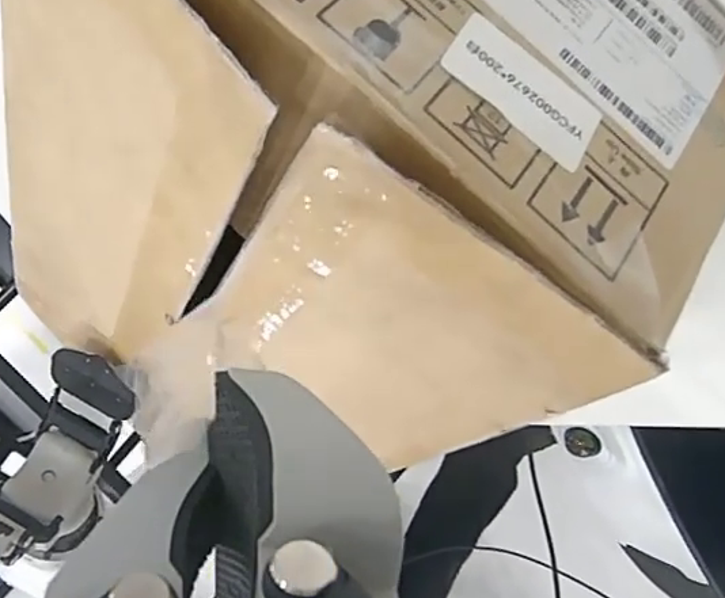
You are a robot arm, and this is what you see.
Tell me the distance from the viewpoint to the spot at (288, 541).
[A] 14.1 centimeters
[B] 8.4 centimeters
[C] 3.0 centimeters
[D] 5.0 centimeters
[B] 8.4 centimeters
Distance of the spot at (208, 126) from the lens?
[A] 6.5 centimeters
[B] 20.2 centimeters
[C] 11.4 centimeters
[B] 20.2 centimeters
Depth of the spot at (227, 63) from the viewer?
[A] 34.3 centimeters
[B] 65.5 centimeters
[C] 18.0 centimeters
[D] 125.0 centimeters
[C] 18.0 centimeters
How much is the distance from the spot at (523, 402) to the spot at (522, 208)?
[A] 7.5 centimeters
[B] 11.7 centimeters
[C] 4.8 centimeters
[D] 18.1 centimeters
[A] 7.5 centimeters
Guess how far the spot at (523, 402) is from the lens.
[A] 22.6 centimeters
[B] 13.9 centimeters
[A] 22.6 centimeters
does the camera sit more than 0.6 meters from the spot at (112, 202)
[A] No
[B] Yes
[A] No
